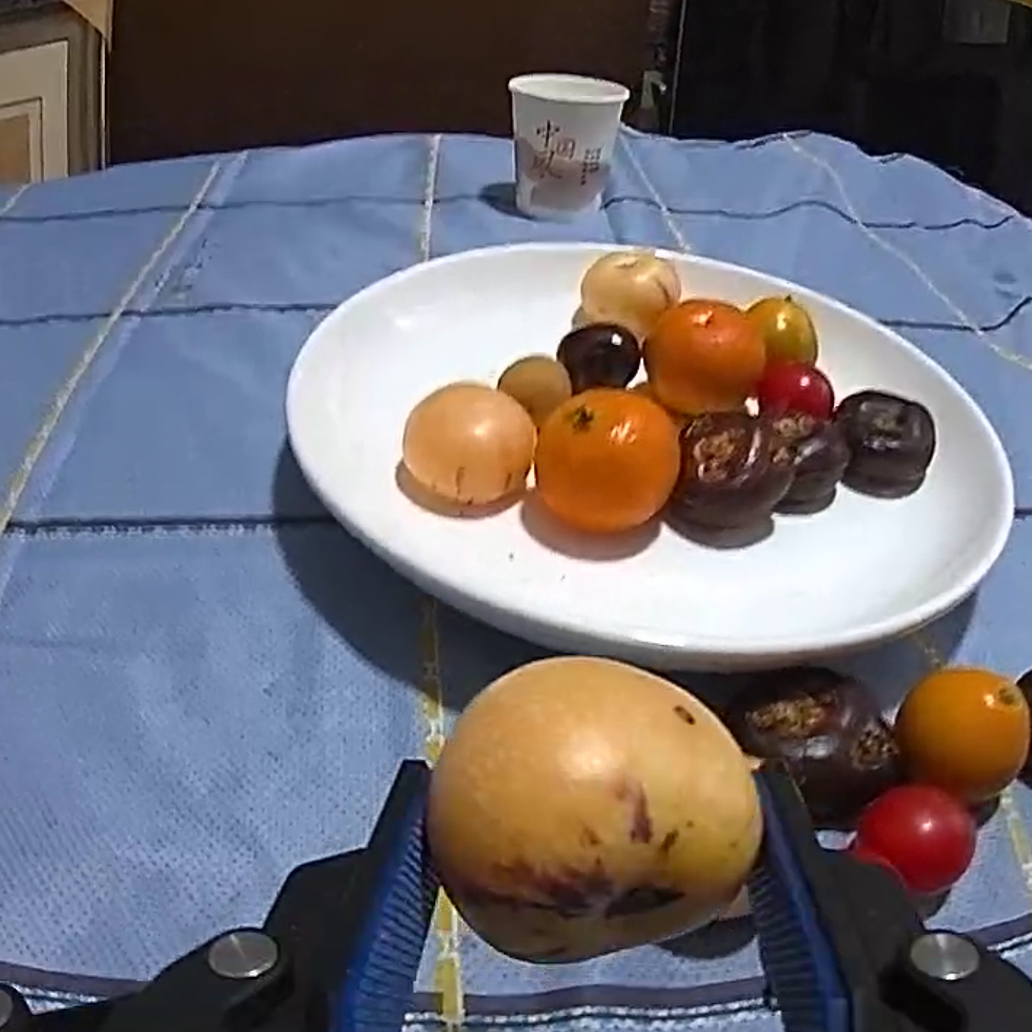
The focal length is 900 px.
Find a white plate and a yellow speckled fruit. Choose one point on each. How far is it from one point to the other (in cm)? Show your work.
White plate: at (849, 575), depth ≈ 28.5 cm
Yellow speckled fruit: at (590, 818), depth ≈ 9.4 cm
Difference across the image ≈ 8.8 cm
Depth difference = 28.5 - 9.4 = 19.1 cm
Total distance = √(difference across the image² + depth difference²) = √(8.8² + 19.1²) = 21.0 cm
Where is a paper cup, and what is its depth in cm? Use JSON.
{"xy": [566, 115], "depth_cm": 47.3}
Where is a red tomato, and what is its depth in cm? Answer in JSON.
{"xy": [913, 831], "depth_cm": 19.5}
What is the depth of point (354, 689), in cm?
23.9
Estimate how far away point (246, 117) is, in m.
1.14
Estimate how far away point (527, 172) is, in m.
0.51
